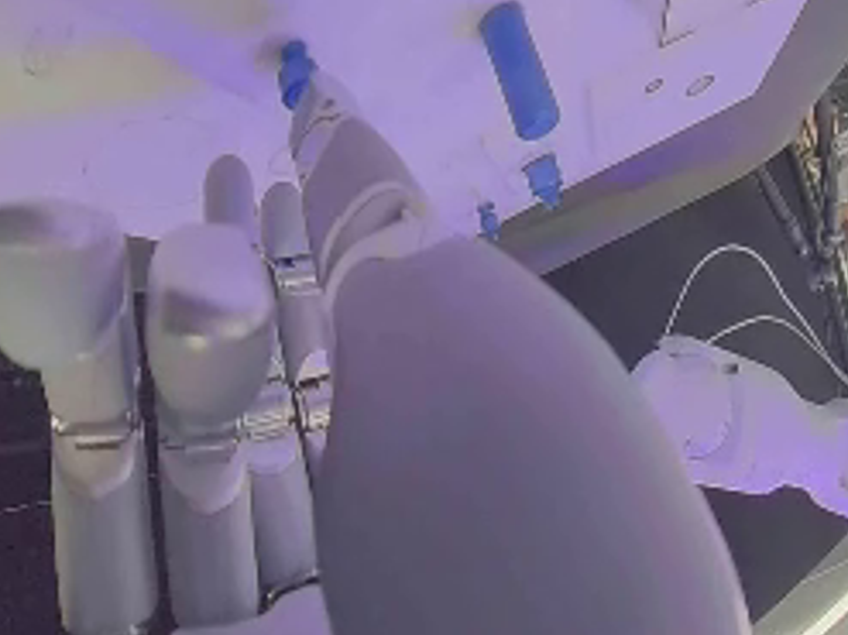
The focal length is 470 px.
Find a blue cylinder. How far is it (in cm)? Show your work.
Pixel: (509, 39)
Endpoints: (498, 9), (542, 135)
Span in pixels = √((542 − 498)² + (135 − 9)²) = 133 px
Actual span ≈ 4.1 cm
Distance from the camera = focal length × actual span / span in pixels = 470 × 4.1 / 133 = 14.5 cm
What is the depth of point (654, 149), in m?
0.388
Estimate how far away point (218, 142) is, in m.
0.187
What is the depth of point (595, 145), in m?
0.323
